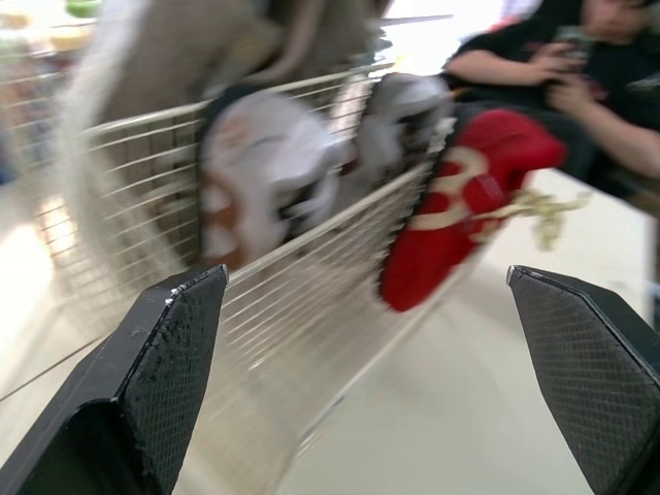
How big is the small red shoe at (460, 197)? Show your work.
Physical span ~ 15.5 cm
Edges: (380, 280), (534, 123)
Apparent span = sqrt((534 - 380)**2 + (280 - 123)**2) = 220 px
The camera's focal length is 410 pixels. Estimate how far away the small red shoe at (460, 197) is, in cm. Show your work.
Distance from the camera = focal length * physical span / apparent span = 410 * 15.5 / 220 = 28.9 cm
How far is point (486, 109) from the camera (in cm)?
28.6
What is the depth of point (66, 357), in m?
0.274
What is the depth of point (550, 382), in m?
0.084
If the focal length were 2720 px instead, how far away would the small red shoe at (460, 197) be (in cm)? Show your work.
Distance from the camera = focal length * physical span / apparent span = 2720 * 15.5 / 220 = 191.6 cm
